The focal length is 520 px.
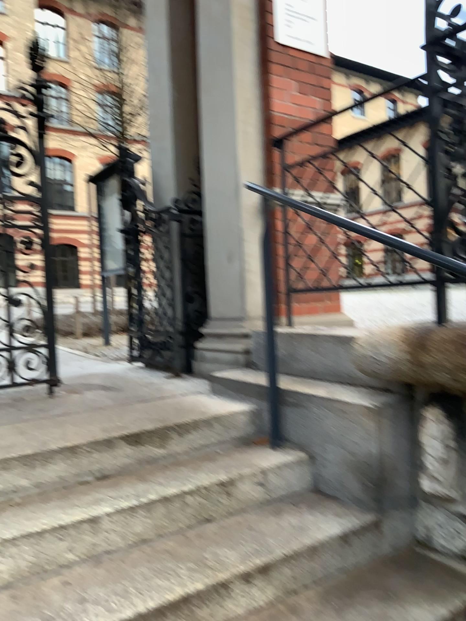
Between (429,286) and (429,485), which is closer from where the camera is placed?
(429,485)

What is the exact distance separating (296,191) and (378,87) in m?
0.86

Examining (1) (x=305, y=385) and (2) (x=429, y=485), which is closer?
(2) (x=429, y=485)

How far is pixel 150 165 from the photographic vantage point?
3.78 metres

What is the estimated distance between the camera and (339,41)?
3.20m

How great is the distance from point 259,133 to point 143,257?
1.31m

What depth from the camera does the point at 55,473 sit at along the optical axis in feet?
6.08

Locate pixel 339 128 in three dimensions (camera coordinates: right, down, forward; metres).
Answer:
(0.59, -0.97, 2.85)

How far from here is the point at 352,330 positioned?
2.33m

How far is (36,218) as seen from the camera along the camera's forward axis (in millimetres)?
2826

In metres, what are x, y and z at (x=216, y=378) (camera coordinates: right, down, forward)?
(-0.08, 0.39, 2.68)

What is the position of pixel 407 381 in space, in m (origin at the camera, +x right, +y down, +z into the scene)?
(0.60, 0.26, 1.75)

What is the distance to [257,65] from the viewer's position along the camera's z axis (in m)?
3.03

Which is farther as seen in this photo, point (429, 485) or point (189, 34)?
point (189, 34)

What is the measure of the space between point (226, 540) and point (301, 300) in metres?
1.65

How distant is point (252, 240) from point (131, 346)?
145cm

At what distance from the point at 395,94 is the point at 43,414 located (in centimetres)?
206

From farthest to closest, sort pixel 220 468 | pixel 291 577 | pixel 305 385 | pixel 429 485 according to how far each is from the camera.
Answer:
pixel 305 385 → pixel 220 468 → pixel 429 485 → pixel 291 577

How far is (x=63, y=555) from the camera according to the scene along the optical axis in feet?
4.95

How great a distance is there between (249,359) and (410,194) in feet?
3.92

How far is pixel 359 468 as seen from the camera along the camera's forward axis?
1856 millimetres

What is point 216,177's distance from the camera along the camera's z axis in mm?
3098

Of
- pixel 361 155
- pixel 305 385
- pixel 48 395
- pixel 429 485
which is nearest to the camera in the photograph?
pixel 429 485
